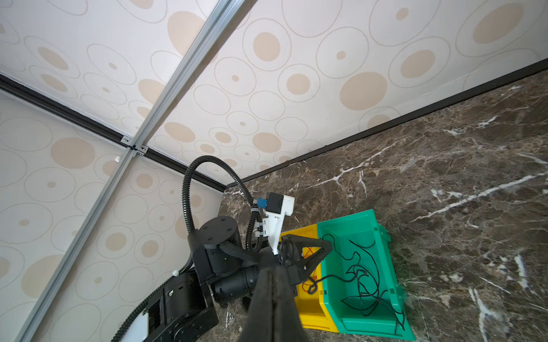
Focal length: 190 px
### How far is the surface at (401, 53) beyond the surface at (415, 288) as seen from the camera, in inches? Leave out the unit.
2

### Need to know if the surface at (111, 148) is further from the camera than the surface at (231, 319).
Yes

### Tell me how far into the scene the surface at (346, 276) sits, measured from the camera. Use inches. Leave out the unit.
16

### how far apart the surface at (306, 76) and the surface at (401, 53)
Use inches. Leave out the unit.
8

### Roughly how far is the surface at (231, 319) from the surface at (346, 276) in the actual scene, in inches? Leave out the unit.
16

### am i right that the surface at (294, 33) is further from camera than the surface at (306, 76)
No

